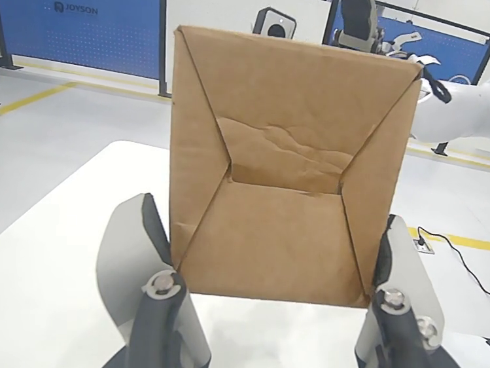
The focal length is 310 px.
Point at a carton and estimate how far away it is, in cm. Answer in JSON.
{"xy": [283, 162], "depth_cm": 10.4}
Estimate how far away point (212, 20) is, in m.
2.669
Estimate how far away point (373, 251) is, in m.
0.114
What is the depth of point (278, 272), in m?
0.113
